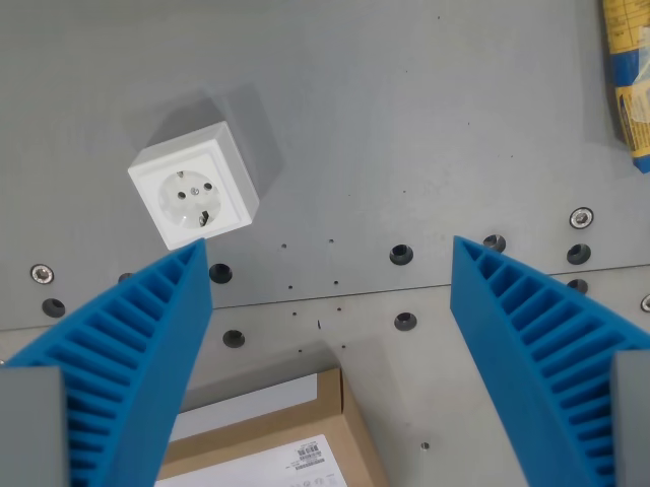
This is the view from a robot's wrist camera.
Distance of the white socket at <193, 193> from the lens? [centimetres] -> 41.1 cm.
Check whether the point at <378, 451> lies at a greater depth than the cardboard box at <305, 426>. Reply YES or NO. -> YES.
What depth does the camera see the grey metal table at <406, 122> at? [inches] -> 16.7 in.
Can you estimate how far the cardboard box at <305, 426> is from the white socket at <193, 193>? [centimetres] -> 19.1 cm.
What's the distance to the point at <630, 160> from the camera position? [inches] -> 17.2 in.
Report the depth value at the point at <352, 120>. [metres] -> 0.422 m.
